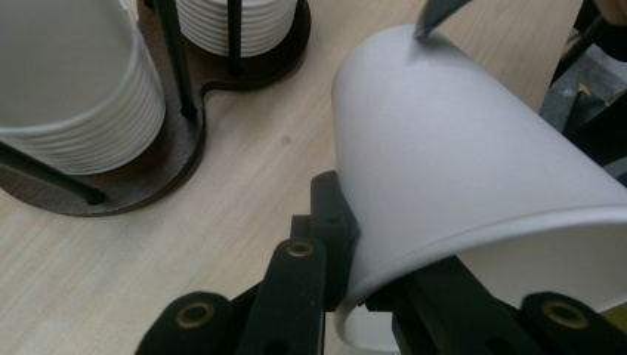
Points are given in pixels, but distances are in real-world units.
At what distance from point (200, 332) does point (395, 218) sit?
0.04 meters

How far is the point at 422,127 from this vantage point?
0.260 feet

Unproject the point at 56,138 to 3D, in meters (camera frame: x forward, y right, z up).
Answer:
(0.120, -0.097, 0.015)

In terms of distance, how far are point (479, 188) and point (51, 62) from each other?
0.12 m

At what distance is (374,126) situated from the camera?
0.09m

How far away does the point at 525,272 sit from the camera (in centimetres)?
11.5

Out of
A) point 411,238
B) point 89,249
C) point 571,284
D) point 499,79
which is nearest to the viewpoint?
point 411,238

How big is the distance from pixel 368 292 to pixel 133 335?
0.14 m

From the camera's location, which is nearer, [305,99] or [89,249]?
[89,249]

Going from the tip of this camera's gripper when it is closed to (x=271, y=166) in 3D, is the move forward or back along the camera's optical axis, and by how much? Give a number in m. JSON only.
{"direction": "forward", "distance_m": 0.082}

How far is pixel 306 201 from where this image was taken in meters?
0.19

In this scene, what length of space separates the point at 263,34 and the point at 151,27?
7.0 cm

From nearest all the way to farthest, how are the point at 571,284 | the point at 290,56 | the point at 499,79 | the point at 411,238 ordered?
1. the point at 411,238
2. the point at 571,284
3. the point at 290,56
4. the point at 499,79

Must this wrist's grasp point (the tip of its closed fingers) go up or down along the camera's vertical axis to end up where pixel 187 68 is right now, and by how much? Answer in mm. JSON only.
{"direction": "up", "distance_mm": 56}

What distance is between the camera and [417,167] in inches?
2.91

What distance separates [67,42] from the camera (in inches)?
3.80

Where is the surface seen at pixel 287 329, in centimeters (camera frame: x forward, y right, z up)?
(5.0, -0.4, -2.4)

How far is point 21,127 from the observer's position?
11.0 centimetres

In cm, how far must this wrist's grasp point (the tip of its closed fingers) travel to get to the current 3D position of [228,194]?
9.3

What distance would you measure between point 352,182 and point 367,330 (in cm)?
4.9

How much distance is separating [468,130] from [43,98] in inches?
5.04

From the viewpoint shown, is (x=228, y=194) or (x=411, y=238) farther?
(x=228, y=194)

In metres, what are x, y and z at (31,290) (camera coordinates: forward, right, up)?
(0.152, -0.135, -0.054)

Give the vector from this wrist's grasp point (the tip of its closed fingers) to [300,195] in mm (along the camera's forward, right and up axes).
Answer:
(81, -17, -3)

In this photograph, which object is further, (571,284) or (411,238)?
(571,284)

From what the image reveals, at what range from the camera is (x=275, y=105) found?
0.678 ft

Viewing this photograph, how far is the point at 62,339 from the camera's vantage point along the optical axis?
0.493 ft
